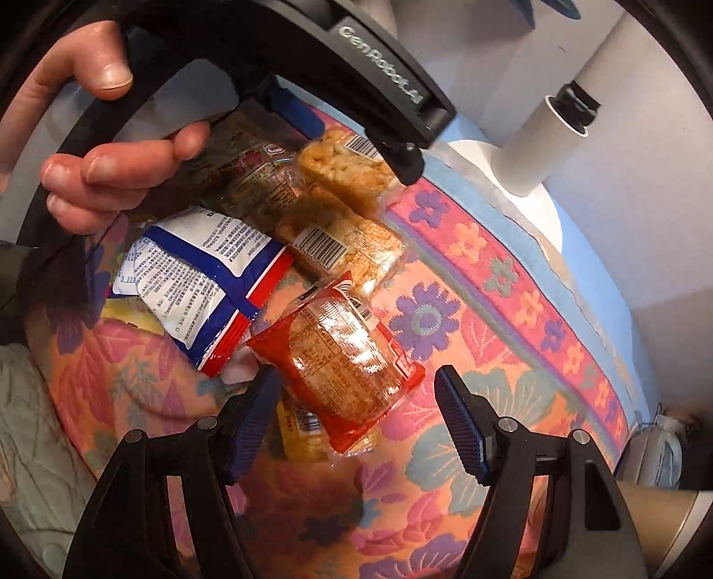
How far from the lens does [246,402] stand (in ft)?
0.28

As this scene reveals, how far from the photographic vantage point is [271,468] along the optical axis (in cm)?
16.0

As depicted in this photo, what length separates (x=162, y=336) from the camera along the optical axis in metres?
0.17

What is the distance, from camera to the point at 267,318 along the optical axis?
18.3 centimetres

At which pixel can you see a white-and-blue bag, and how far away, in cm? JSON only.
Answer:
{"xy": [201, 272], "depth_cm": 13.1}

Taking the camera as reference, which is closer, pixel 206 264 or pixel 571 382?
pixel 206 264

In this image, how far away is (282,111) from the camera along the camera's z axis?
0.15 meters

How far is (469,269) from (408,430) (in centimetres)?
12.9

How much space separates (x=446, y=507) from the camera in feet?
0.54

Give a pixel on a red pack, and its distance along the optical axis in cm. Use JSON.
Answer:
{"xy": [343, 361], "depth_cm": 12.4}

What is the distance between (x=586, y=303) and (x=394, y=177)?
252mm

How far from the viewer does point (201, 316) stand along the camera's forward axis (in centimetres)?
12.9

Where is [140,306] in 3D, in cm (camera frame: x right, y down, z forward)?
(-15.3, 0.6, 15.3)

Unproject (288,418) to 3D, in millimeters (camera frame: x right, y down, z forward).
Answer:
(-37, 68, 140)

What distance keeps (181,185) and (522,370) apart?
0.31 m

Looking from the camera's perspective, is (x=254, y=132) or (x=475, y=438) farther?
(x=254, y=132)

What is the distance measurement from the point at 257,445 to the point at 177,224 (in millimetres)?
135

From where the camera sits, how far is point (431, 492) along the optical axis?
16.7 cm

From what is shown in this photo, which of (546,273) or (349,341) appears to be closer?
(349,341)
